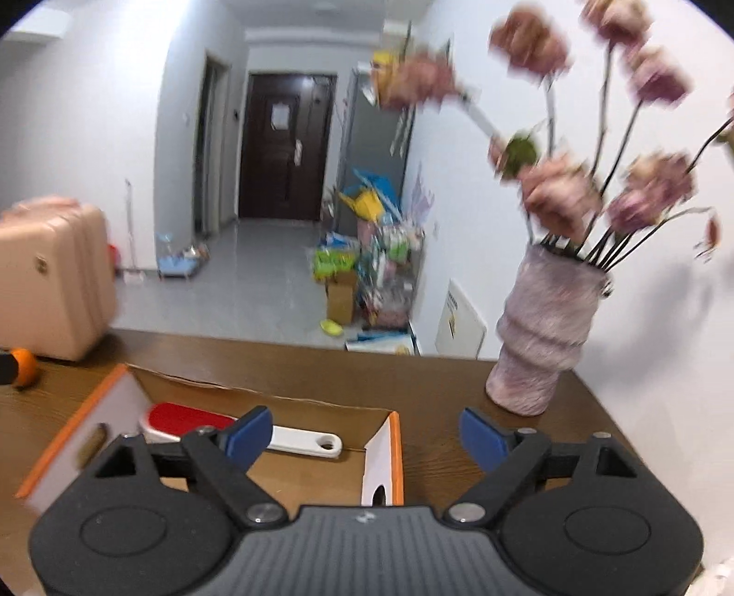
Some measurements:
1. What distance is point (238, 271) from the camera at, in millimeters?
Depth: 2792 millimeters.
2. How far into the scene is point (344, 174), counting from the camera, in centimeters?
It's about 273 centimeters away.
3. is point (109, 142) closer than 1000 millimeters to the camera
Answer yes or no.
No.
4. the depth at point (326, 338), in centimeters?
Point (326, 338) sits about 198 centimeters away.
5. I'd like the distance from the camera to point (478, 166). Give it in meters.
1.24 meters or so.
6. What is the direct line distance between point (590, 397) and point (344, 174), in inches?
About 102 inches apart.
